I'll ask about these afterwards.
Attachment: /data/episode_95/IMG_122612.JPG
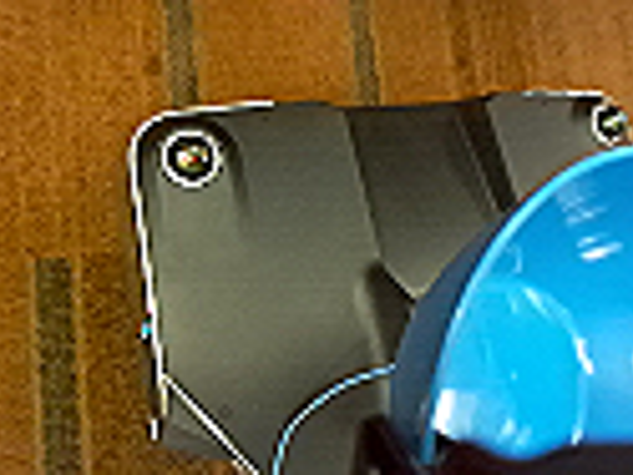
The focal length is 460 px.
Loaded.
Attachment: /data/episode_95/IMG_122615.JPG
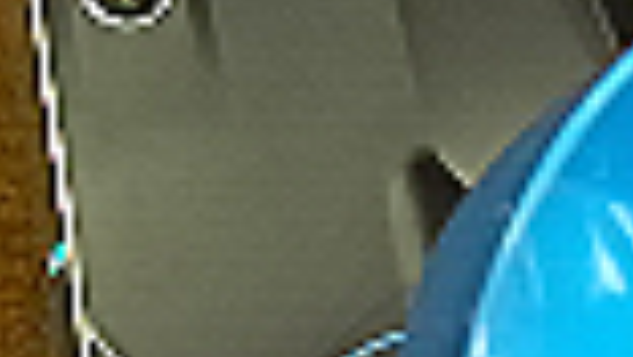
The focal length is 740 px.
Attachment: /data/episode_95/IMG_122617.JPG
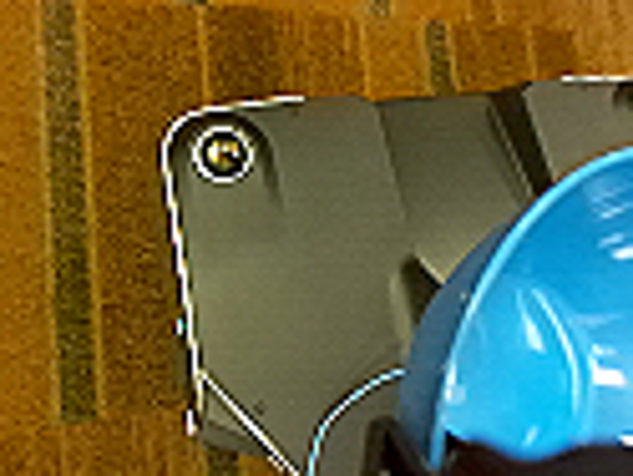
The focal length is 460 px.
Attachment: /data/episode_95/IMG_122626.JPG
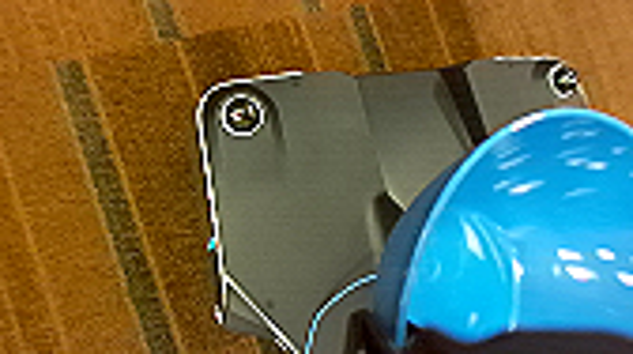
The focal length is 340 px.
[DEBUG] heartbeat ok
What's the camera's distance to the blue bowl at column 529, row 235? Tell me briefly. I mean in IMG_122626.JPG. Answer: Close to 18.1 cm.
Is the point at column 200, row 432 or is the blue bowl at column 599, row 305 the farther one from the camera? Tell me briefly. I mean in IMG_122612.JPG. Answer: Probably the point at column 200, row 432.
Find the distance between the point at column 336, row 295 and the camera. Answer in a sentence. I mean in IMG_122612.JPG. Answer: The depth is 44.6 cm.
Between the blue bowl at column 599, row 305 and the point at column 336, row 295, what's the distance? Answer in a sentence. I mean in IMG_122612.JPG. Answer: It's about 28.4 cm.
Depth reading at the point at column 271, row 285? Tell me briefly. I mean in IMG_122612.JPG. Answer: Looks like 43.3 cm.
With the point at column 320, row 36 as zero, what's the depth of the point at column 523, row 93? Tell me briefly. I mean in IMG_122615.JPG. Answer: Around 8.0 cm, I think.
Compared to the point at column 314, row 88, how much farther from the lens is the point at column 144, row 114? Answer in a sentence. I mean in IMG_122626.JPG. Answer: That's about 20.8 cm.
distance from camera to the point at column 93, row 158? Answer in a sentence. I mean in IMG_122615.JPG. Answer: It's about 40.9 cm away.
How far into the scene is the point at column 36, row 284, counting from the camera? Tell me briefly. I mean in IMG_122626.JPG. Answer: About 60.9 cm.
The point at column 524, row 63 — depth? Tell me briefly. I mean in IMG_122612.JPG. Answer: Maybe 96.3 cm.
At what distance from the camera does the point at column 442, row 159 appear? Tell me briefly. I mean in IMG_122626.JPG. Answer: Roughly 52.5 cm from the viewpoint.
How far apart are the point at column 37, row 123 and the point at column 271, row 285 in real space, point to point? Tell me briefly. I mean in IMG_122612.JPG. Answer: About 50.7 cm, straight-line.
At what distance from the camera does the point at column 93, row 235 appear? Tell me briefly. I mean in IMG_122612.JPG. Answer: Around 69.4 cm.
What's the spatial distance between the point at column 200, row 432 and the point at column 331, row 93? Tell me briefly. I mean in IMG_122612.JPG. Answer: Best guess: 62.9 cm.
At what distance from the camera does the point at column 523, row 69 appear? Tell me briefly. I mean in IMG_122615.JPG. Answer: 54.2 cm from the camera.
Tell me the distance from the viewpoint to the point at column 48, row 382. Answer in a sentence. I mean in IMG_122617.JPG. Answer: It's about 64.5 cm away.
